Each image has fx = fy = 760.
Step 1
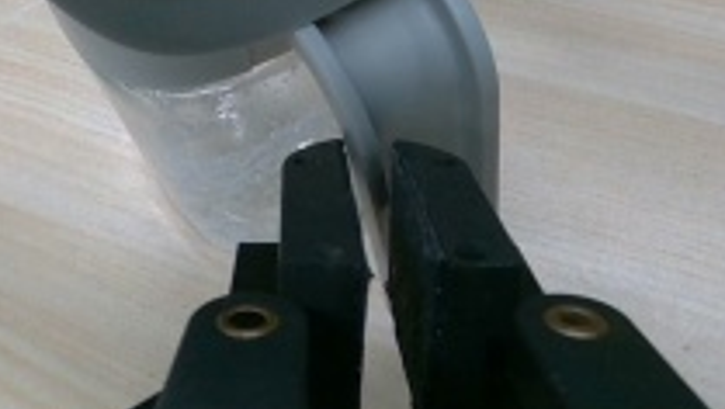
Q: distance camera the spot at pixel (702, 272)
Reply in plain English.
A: Depth: 17.5 centimetres.
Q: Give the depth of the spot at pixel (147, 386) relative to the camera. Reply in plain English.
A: Somewhere near 17.2 centimetres.
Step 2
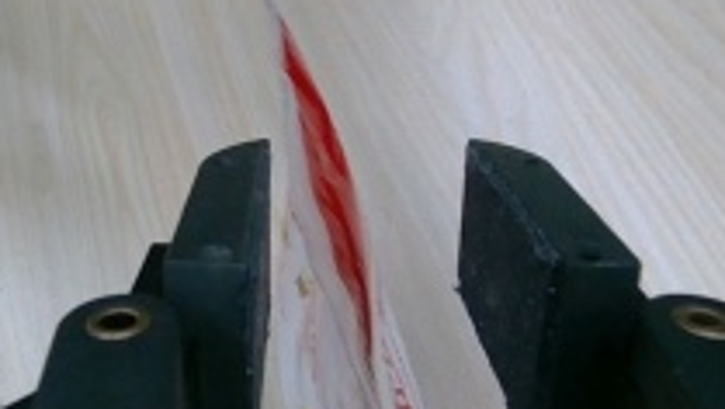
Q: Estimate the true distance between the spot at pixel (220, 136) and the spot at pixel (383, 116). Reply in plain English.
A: Somewhere around 7.8 centimetres.
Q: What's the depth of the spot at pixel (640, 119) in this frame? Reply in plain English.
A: The camera is 36.5 centimetres from the spot at pixel (640, 119).
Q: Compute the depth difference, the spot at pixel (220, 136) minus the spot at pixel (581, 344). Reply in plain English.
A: Close to 27.3 centimetres.
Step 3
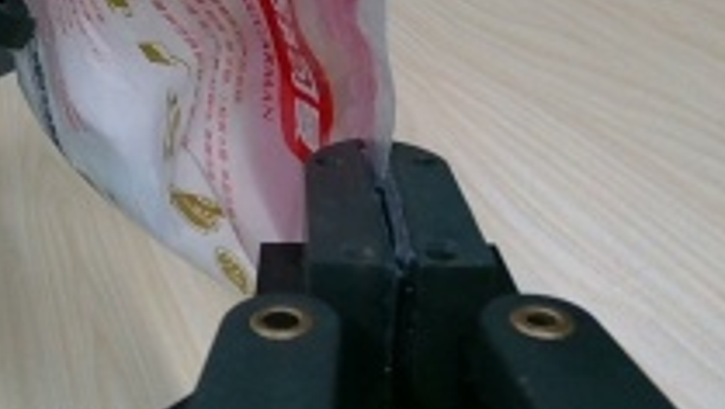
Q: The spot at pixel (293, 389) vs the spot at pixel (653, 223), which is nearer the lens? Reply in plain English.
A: Pretty sure it's the spot at pixel (293, 389).
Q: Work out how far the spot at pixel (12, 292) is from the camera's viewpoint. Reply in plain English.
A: The spot at pixel (12, 292) sits about 37.7 centimetres away.
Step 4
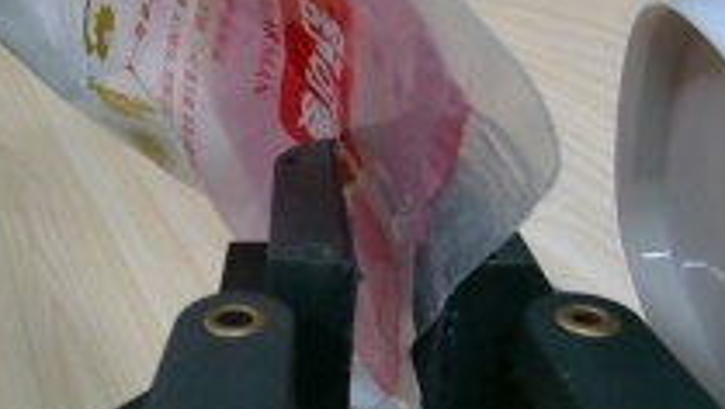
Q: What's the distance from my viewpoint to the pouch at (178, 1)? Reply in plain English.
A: Depth: 12.5 centimetres.
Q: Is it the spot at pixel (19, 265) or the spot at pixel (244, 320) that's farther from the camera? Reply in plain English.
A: The spot at pixel (19, 265), I'd say.
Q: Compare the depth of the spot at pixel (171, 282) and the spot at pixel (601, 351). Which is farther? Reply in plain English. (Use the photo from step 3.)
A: The farther one is the spot at pixel (171, 282).
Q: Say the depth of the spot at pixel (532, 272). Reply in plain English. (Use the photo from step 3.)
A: Roughly 33.4 centimetres.
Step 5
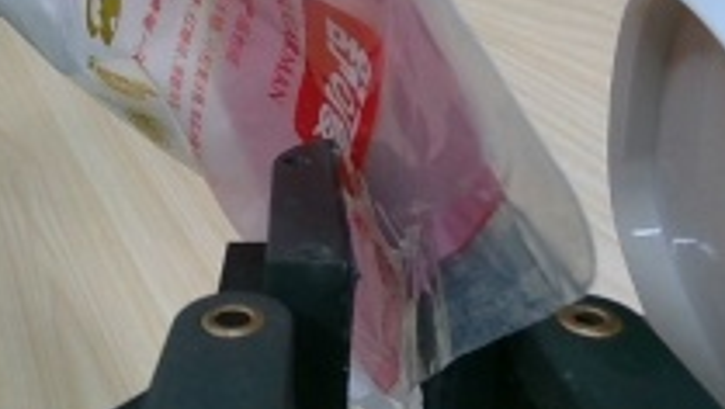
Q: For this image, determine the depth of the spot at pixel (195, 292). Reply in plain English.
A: 33.2 centimetres.
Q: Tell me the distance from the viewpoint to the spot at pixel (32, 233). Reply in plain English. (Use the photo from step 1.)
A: Estimated at 19.4 centimetres.
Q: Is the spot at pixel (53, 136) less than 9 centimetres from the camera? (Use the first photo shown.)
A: No
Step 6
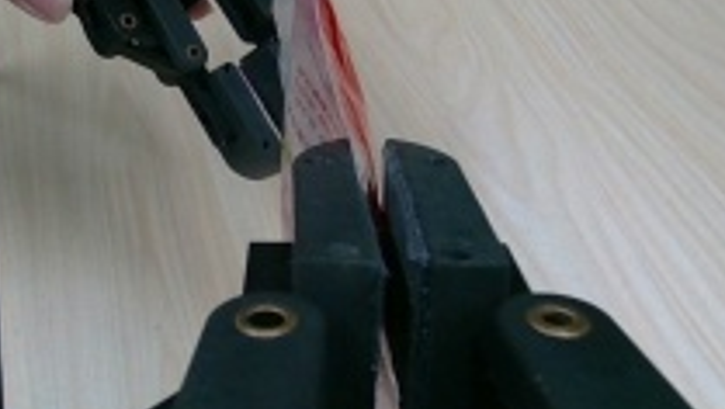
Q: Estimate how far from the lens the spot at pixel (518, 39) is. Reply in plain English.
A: The depth is 40.2 centimetres.
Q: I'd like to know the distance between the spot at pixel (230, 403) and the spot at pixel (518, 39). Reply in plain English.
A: Just about 36.8 centimetres.
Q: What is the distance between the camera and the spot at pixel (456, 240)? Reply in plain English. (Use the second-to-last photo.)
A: Roughly 8.3 centimetres from the viewpoint.
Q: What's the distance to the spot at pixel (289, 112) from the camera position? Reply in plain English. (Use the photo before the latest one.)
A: 11.3 centimetres from the camera.
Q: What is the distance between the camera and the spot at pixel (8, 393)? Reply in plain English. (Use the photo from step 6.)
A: Somewhere near 30.1 centimetres.
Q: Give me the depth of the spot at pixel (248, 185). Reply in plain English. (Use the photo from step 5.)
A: Somewhere near 13.4 centimetres.
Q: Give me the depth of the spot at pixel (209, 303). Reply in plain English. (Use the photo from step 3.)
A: Estimated at 35.0 centimetres.
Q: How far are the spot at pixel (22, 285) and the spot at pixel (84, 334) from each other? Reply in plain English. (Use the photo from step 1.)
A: I get 2.3 centimetres.
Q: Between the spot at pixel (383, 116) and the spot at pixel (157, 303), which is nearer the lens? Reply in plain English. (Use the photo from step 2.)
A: The spot at pixel (157, 303), by the look of it.
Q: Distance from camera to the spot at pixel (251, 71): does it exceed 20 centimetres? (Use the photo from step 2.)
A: Yes
